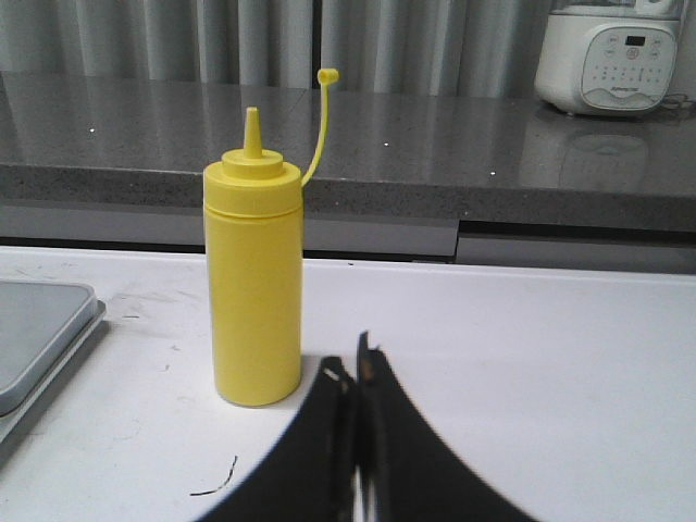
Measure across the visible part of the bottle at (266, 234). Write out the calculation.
Physical span ~ 6.2 cm
Edges: (204, 227), (302, 239)
Span in the image = sqrt((302 - 204)**2 + (239 - 227)**2) = 99 px
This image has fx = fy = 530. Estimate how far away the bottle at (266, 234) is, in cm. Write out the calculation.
Depth = focal length * physical span / span in the image = 530 * 6.2 / 99 = 33.2 cm
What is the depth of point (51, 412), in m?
0.364
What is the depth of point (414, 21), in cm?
110.3
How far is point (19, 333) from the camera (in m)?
0.383
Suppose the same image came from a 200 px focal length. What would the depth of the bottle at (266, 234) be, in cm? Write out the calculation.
Depth = focal length * physical span / span in the image = 200 * 6.2 / 99 = 12.5 cm
